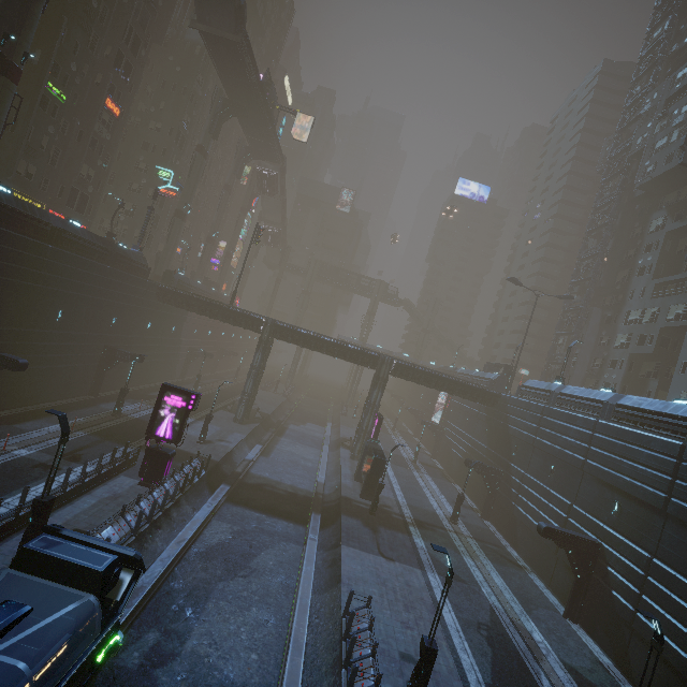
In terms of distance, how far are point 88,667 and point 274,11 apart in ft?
307

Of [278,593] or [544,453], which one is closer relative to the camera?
[278,593]

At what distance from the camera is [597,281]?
47438mm

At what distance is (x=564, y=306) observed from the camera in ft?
168

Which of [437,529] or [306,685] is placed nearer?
[306,685]

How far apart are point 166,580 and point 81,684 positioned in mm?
8599

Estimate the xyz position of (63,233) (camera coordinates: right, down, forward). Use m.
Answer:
(-20.24, -7.96, 24.86)

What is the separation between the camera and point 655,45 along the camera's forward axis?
49562 mm

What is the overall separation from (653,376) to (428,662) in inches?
1653

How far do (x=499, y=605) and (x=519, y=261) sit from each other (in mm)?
73591

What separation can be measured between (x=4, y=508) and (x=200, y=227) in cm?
5901

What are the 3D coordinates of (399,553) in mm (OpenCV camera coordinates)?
(3573, 13307, 21781)

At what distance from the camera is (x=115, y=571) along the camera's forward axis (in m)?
8.41

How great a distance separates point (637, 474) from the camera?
1950 centimetres

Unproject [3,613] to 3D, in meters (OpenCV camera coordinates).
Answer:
(-6.45, 5.12, 6.52)

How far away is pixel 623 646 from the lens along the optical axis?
1761cm

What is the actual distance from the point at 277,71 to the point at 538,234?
68815 mm

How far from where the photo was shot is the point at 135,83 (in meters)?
40.3

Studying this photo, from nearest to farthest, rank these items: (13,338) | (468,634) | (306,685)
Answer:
(306,685)
(468,634)
(13,338)

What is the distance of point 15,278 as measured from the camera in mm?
21859

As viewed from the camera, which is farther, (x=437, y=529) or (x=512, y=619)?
(x=437, y=529)

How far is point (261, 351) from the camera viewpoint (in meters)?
37.7

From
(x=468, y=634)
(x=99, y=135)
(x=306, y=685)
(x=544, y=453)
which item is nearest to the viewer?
(x=306, y=685)
